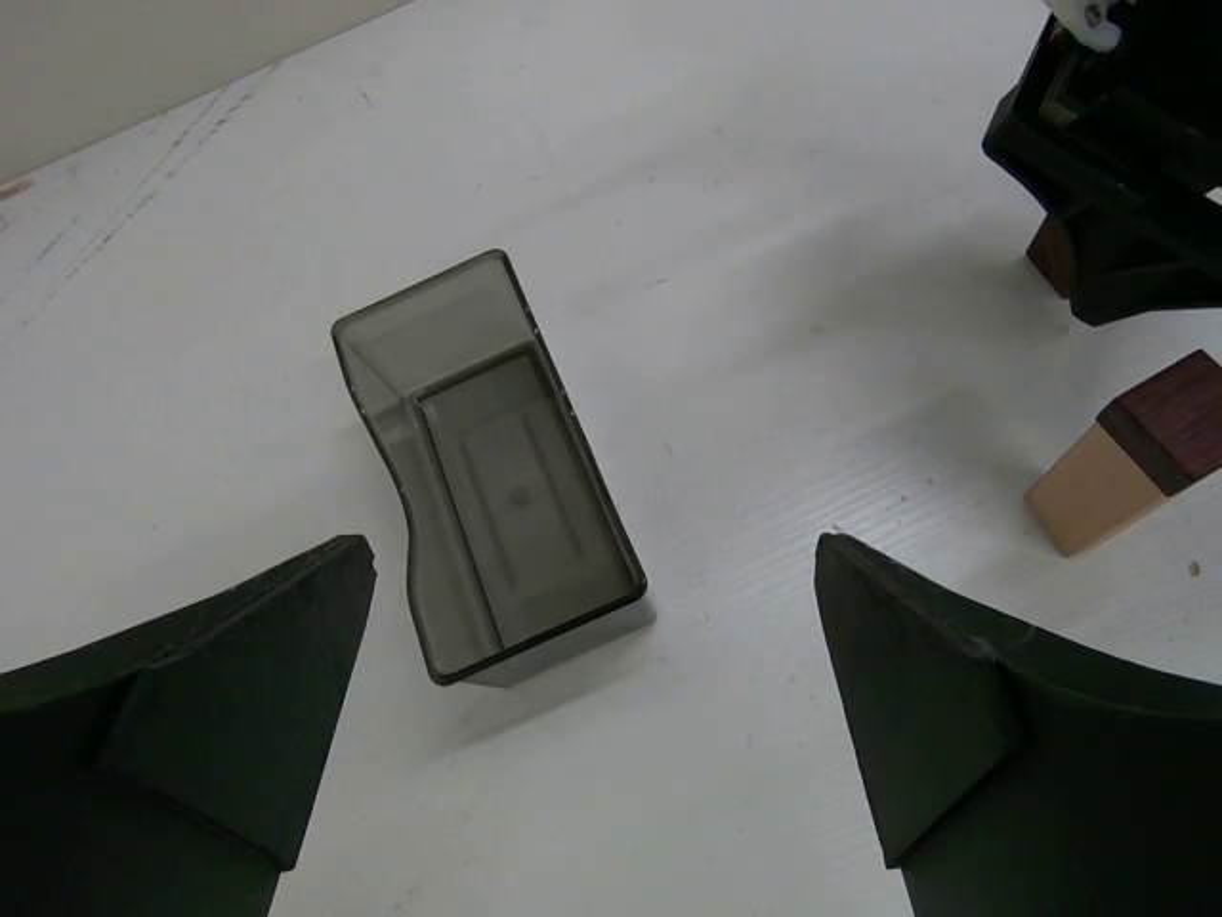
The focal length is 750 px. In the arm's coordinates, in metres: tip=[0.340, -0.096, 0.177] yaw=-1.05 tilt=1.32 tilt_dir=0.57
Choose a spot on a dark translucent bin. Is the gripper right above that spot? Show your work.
Dark translucent bin: pixel (487, 497)
Where the gripper would land: (675, 677)
Gap right in the picture ≈ -0.082 m
Gap up in the picture ≈ 0.080 m
Picture right, in the arm's axes = (cos(yaw), sin(yaw)) = (cos(-1.05), sin(-1.05)) = (0.498, -0.867)
Picture up, in the arm's axes = (-sin(yaw), cos(yaw)) = (0.867, 0.498)
Move = gap right × picture right + gap up × picture up = -0.082 × (0.498, -0.867) + 0.080 × (0.867, 0.498) = (0.029, 0.111) m
Goal = tip + move = (0.340, -0.096) + (0.029, 0.111) = (0.369, 0.015) m
Distance to move = √(0.029² + 0.111²) = 0.115 m
Lined up (within 0.02 m)? 0.115 ≥ 0.02, so no
